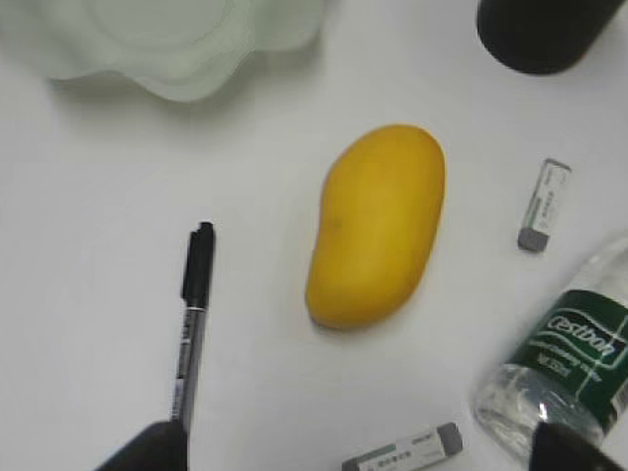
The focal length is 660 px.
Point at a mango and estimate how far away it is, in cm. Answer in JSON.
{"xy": [383, 198], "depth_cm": 31.8}
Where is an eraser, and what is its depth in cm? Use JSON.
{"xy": [410, 454], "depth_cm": 34.1}
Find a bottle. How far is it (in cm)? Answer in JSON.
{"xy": [587, 359], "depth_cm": 30.3}
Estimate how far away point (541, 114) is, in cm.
41.9
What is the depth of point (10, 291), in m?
0.359
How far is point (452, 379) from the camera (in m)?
0.362
